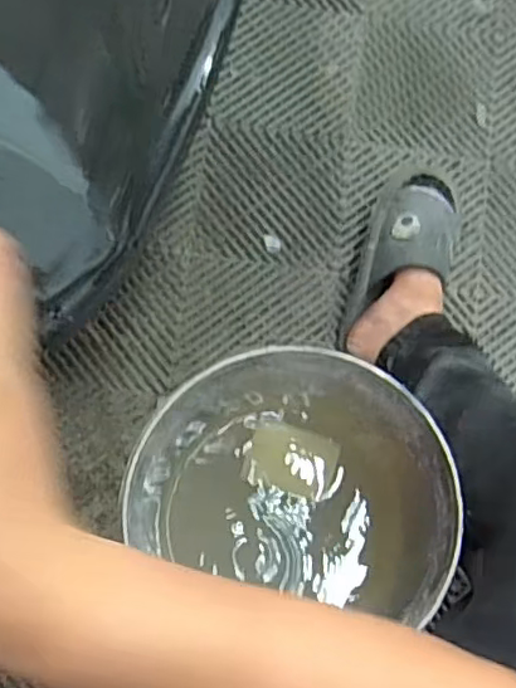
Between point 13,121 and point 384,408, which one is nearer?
point 13,121

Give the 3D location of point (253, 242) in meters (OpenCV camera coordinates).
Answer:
(-0.004, -0.136, 1.031)

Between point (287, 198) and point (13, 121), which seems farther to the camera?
point (287, 198)

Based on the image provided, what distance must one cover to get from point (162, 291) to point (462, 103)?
0.506 m

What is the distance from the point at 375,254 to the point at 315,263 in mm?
107

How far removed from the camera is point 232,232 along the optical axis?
3.397ft

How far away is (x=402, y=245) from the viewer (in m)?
0.917

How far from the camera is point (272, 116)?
1.074 metres

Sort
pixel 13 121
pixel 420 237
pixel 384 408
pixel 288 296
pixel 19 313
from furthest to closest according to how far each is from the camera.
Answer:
1. pixel 288 296
2. pixel 420 237
3. pixel 384 408
4. pixel 13 121
5. pixel 19 313

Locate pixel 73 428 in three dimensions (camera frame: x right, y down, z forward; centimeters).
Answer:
(-23.9, 11.3, 94.5)

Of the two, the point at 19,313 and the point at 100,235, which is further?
the point at 100,235

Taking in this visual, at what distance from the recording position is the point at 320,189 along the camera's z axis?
3.447 feet

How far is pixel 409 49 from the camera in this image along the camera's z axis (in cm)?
109.5

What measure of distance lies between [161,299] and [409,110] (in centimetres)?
44.6

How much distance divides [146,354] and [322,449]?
0.989 feet

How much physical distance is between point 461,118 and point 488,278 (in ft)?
0.768

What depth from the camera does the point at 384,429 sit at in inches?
29.00

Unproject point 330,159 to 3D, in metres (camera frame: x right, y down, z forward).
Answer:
(0.104, -0.254, 1.060)

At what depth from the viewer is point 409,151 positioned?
1060 millimetres

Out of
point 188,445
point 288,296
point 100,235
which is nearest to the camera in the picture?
point 100,235

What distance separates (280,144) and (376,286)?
10.52 inches

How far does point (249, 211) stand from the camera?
3.428 feet

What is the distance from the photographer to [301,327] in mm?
1000
